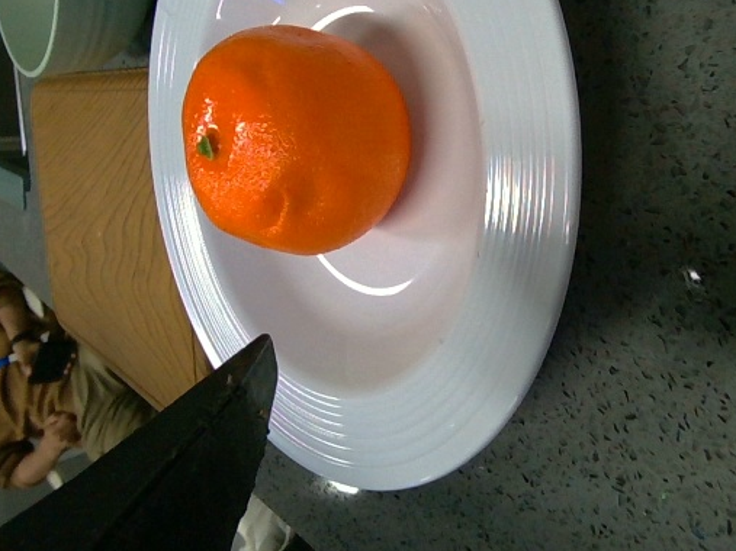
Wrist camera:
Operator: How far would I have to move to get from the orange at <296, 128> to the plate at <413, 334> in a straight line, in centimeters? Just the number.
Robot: 7.5
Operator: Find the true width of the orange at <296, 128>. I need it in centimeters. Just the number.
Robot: 7.0
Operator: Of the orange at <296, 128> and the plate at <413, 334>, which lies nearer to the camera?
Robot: orange
